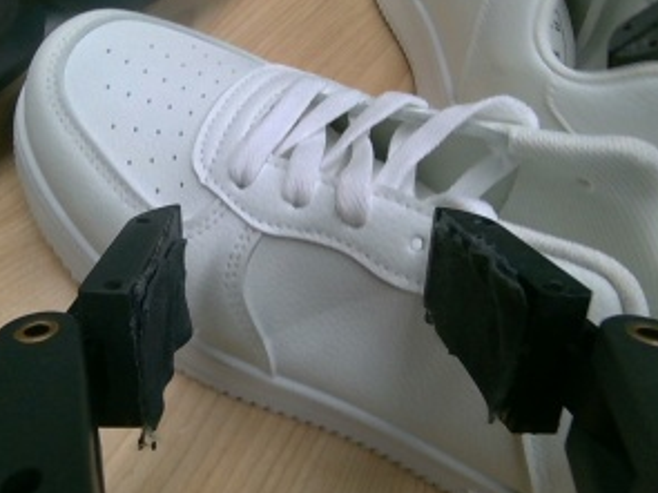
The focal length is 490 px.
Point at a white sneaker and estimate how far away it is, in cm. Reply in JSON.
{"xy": [161, 119], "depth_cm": 14.7}
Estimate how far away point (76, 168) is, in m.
0.146
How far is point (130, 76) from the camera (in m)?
0.153
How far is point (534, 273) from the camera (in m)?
0.073
